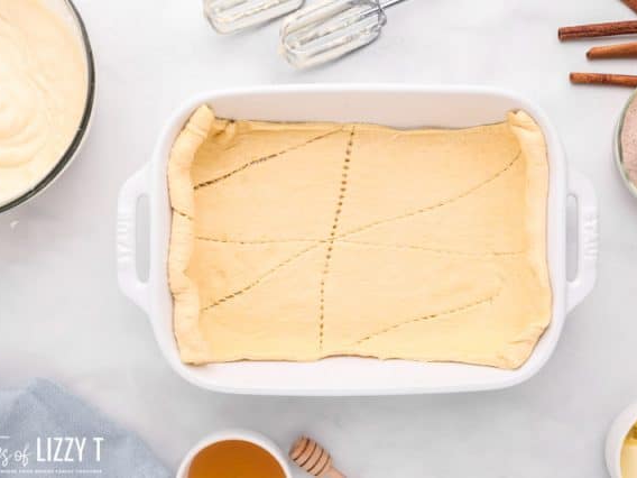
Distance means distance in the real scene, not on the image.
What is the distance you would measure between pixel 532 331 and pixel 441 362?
0.35 feet

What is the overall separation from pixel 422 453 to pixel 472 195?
1.03 feet

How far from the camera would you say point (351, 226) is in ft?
2.99

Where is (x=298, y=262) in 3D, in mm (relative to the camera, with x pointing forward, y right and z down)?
(908, -23, 26)

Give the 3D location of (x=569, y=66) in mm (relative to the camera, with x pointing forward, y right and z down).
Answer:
(913, 288, -198)

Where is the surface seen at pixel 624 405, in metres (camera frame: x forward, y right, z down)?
(0.94, 0.36, 0.20)

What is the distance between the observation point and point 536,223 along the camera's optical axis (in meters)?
0.83

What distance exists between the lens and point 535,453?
950 millimetres

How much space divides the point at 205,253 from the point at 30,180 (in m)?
0.21

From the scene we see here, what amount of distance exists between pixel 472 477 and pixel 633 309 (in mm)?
276

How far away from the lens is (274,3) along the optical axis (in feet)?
2.95

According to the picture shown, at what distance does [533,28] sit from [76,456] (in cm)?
73

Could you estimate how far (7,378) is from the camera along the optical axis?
3.10 feet

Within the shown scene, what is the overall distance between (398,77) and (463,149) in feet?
0.37

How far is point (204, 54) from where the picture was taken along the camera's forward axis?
2.99 ft

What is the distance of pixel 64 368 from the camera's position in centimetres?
94

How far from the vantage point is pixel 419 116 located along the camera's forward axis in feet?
2.84

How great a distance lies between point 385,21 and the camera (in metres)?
0.90
